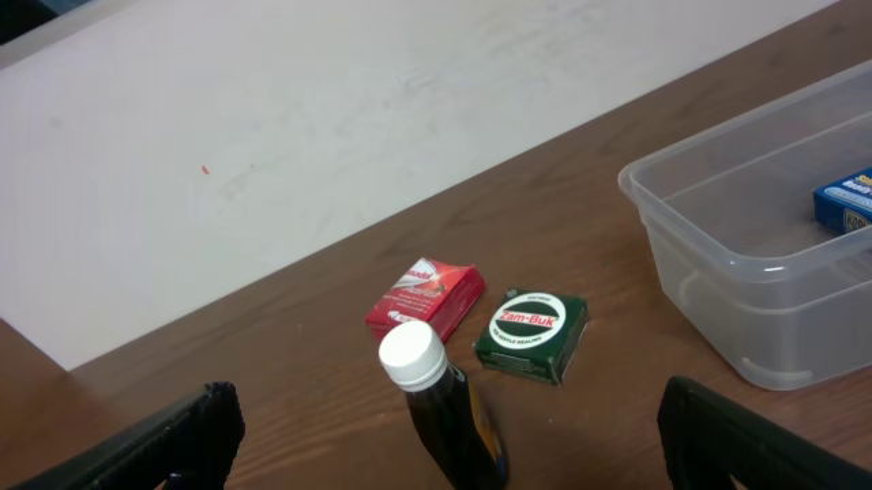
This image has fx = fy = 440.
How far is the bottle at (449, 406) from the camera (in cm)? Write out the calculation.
Actual size ~ 3.5 cm
Opposite edges: (415, 425), (475, 393)
Size in the image = sqrt((475 - 415)**2 + (425 - 393)**2) = 68 px
Depth = focal length * actual size / size in the image = 440 * 3.5 / 68 = 22.6 cm
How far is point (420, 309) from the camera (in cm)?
36.8
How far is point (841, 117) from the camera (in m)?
0.294
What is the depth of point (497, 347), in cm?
31.4
